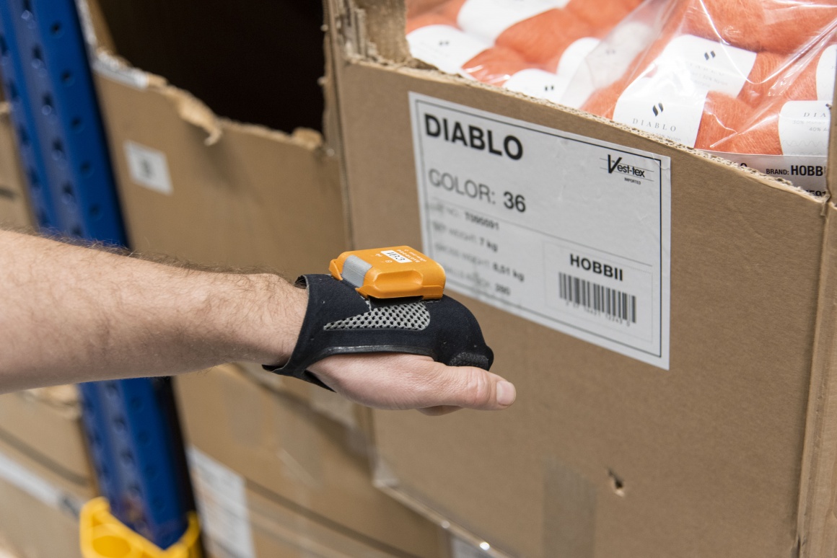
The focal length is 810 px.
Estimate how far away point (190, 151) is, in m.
0.819
